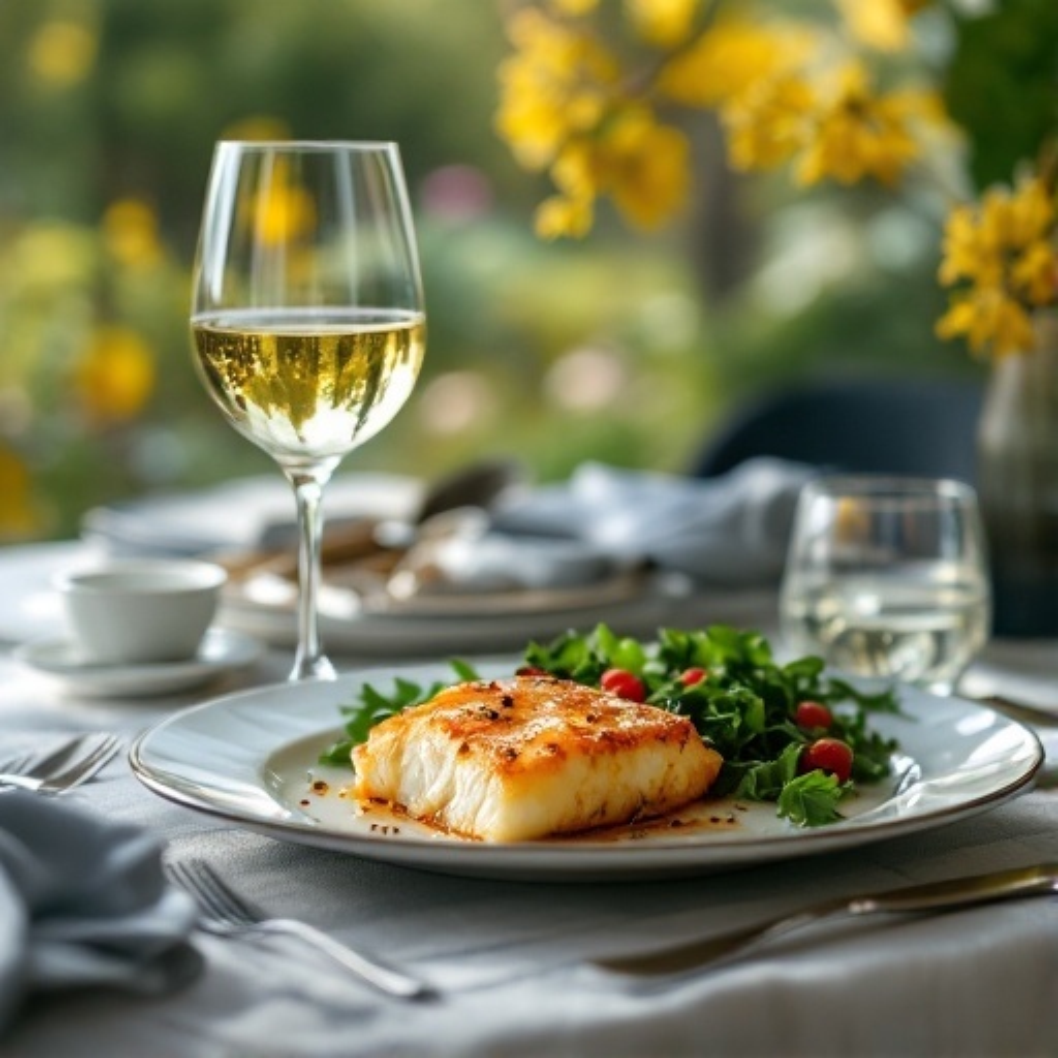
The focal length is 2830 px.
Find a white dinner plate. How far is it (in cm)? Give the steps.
Position in the image: (713, 835)
Edges: (137, 773), (1023, 786)
Apparent size = √((1023 - 137)² + (786 - 773)²) = 886 px
Actual size ≈ 28.4 cm
Depth = focal length × actual size / apparent size = 2830 × 28.4 / 886 = 90.7 cm
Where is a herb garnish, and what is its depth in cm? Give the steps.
Position in the image: (713, 707)
Edges: (366, 687), (895, 744)
Apparent size = √((895 - 366)² + (744 - 687)²) = 532 px
Actual size ≈ 18.4 cm
Depth = focal length × actual size / apparent size = 2830 × 18.4 / 532 = 97.9 cm
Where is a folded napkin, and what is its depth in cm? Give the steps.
Position in the image: (668, 519)
Edges: (494, 515), (792, 519)
Apparent size = √((792 - 494)² + (519 - 515)²) = 298 px
Actual size ≈ 14.5 cm
Depth = focal length × actual size / apparent size = 2830 × 14.5 / 298 = 137.7 cm
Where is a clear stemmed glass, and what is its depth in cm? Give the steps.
Position in the image: (306, 319)
Edges: (306, 145), (310, 674)
Apparent size = √((310 - 306)² + (674 - 145)²) = 529 px
Actual size ≈ 19.2 cm
Depth = focal length × actual size / apparent size = 2830 × 19.2 / 529 = 102.7 cm
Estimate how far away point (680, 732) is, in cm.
88.2
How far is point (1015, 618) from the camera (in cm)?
125.8
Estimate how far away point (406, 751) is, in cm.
88.6
